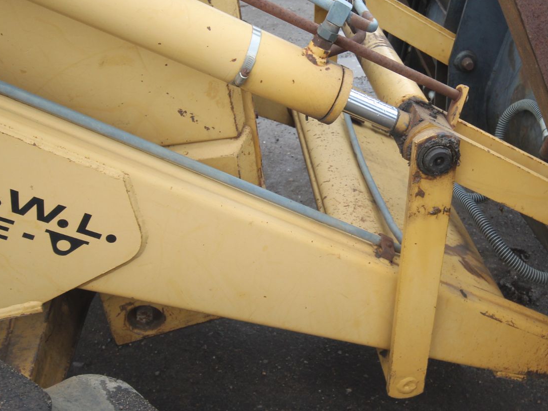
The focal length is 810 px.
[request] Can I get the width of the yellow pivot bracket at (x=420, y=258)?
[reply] 9 cm
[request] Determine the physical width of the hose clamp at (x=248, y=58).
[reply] 2 cm
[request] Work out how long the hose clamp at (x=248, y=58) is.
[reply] 12 cm
